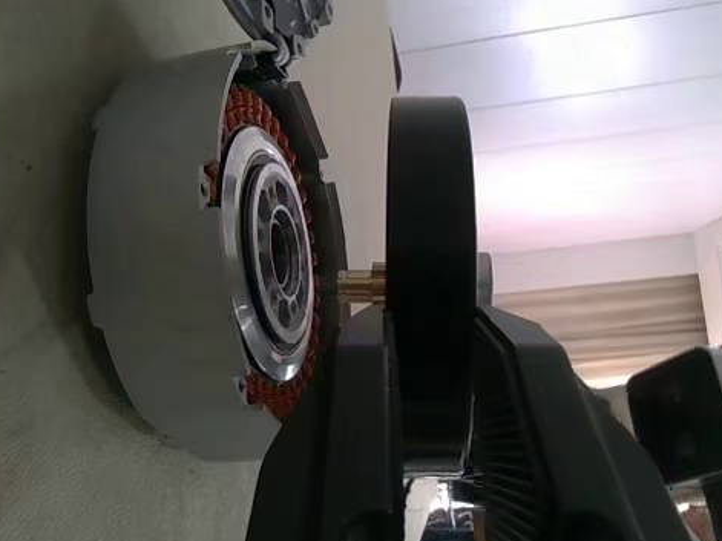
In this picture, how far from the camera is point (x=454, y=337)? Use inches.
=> 3.7 in
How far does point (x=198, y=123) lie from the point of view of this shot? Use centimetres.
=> 10.9 cm
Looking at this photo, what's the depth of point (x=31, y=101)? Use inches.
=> 4.1 in
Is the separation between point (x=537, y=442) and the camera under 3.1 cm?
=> no
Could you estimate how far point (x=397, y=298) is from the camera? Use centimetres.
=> 9.5 cm
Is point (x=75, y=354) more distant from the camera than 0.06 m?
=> yes
